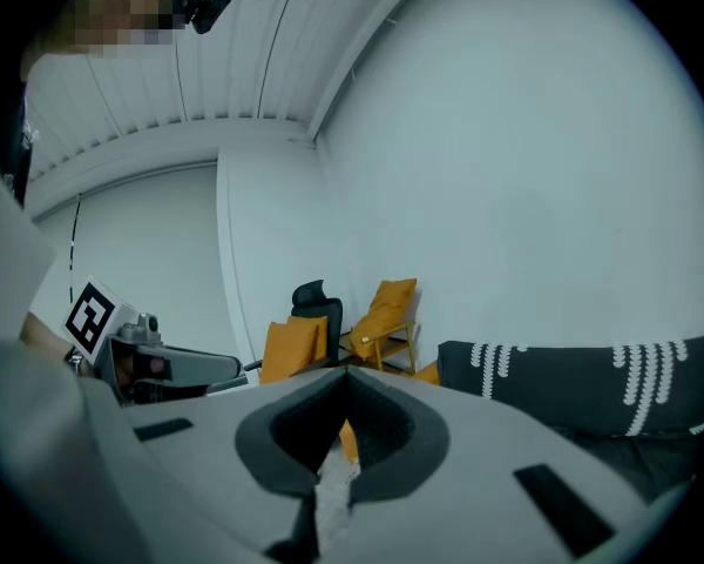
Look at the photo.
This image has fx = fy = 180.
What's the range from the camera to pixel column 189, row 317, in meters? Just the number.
1.08
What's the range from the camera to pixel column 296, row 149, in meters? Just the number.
1.52
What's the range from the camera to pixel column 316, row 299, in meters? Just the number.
1.18
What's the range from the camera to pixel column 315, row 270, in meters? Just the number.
1.44
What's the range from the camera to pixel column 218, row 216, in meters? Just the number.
1.14
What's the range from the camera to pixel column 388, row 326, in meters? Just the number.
0.88
